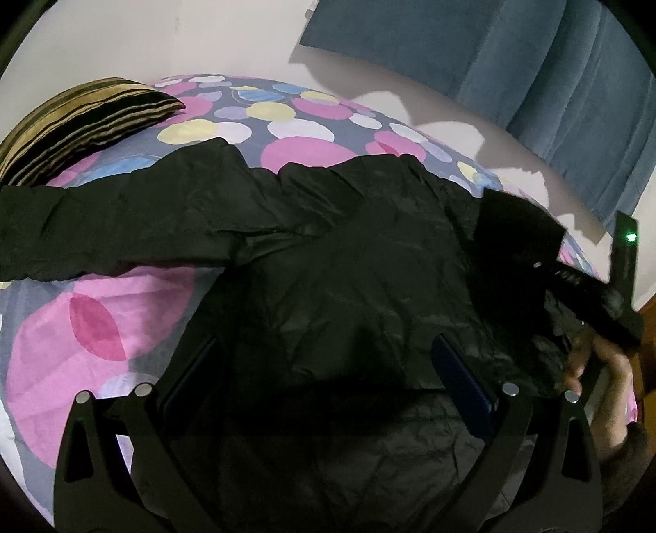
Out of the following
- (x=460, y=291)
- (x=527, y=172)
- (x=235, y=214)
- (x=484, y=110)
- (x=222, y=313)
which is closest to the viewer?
(x=222, y=313)

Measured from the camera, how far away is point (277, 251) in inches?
7.37

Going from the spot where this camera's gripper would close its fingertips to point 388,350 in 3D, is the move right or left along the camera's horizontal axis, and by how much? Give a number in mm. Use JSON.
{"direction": "right", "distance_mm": 40}

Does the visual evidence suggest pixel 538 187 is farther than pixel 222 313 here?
Yes

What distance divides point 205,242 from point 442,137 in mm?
799

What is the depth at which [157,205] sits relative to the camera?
176 millimetres

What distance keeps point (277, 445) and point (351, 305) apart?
0.345 ft

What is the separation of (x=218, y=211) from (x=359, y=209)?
5.72 inches

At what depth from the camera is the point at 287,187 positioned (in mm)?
260

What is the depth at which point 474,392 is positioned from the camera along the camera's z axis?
2.75 inches

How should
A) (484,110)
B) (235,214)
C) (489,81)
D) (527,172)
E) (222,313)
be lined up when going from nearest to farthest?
(222,313)
(235,214)
(489,81)
(484,110)
(527,172)

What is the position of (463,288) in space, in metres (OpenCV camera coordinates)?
(0.141, 0.024, 0.239)

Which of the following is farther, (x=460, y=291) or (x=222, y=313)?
(x=460, y=291)

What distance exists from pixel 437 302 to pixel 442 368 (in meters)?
0.119

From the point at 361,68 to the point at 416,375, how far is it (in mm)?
791

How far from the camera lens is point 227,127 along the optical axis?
1.148 ft

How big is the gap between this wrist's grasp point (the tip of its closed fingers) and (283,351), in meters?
0.031

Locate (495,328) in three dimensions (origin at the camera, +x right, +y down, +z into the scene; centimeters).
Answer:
(17.4, 6.5, 21.8)

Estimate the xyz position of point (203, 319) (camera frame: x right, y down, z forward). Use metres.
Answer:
(-0.078, 0.034, 0.143)

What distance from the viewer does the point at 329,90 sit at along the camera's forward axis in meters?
0.656

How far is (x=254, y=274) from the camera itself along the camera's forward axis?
172 millimetres

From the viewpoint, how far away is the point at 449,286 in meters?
0.231

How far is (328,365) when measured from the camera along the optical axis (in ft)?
0.458

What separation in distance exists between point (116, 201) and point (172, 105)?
274 mm

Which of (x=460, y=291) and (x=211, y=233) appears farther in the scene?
(x=460, y=291)

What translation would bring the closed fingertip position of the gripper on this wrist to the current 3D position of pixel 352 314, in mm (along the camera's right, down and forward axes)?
(17, -1, 41)

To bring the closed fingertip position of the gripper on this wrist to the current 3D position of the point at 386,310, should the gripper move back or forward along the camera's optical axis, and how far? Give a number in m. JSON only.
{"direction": "forward", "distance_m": 0.053}
